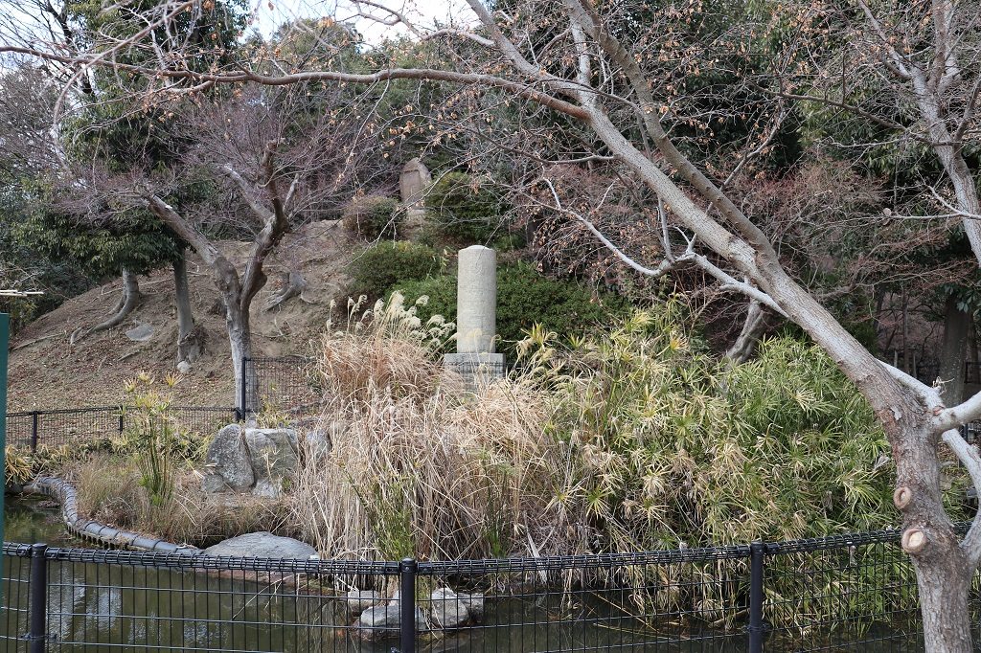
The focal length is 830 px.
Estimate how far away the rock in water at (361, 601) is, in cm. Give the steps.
Endpoints: (346, 602), (381, 602)
True size ≈ 24.7 cm
Apparent size = 381 − 346 = 35 px
Depth = focal length × true size / apparent size = 830 × 24.7 / 35 = 585.7 cm
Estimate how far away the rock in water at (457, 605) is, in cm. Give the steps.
Endpoints: (431, 608), (483, 608)
True size ≈ 36.4 cm
Apparent size = 483 − 431 = 52 px
Depth = focal length × true size / apparent size = 830 × 36.4 / 52 = 581.0 cm
